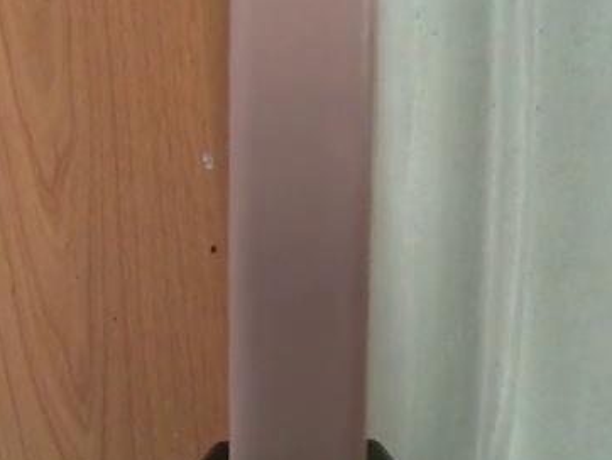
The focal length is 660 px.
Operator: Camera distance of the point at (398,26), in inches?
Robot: The camera is 5.7 in from the point at (398,26).
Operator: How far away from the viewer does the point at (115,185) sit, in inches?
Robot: Approximately 7.6 in.
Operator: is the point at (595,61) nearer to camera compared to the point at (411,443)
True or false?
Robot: true
